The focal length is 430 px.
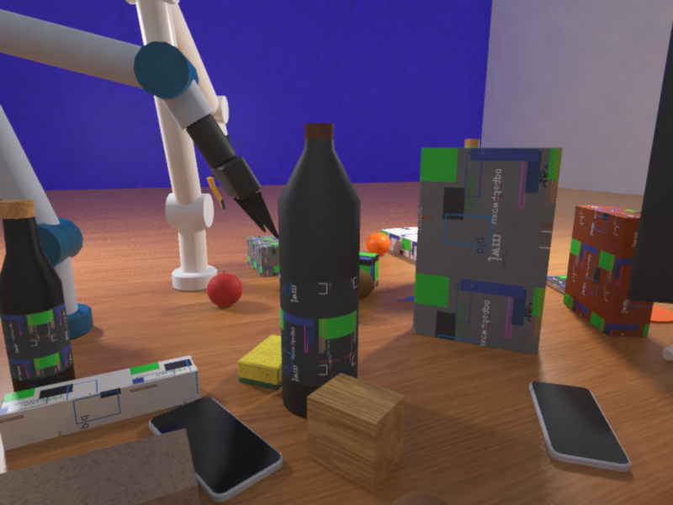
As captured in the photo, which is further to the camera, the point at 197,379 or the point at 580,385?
the point at 580,385

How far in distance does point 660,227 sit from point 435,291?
304 mm

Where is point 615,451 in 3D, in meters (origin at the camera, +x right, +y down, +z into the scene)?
(0.264, 0.189, 0.411)

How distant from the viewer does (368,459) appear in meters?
0.367

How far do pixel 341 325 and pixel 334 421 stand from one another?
10.2 centimetres

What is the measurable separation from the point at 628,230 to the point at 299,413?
1.811ft

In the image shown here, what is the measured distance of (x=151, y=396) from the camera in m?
0.477

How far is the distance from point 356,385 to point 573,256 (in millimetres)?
586

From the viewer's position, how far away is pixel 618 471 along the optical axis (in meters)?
0.396

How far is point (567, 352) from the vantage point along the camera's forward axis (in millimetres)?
634

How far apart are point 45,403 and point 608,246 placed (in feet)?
2.576

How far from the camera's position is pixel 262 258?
3.244 ft

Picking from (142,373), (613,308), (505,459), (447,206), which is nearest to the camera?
(505,459)

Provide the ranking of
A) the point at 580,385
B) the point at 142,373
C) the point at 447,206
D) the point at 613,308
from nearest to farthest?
the point at 142,373
the point at 580,385
the point at 447,206
the point at 613,308

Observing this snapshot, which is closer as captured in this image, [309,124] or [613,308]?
[309,124]

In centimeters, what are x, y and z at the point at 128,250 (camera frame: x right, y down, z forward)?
(-60.7, -0.6, 126.3)

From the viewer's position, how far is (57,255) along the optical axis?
0.627m

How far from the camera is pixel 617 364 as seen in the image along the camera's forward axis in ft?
1.966

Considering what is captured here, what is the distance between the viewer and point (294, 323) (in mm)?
453

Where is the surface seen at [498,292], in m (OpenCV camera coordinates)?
(0.234, 0.058, 0.627)

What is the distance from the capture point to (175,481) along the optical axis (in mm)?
305

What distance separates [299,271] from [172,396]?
212 mm

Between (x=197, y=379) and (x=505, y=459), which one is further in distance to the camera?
(x=197, y=379)
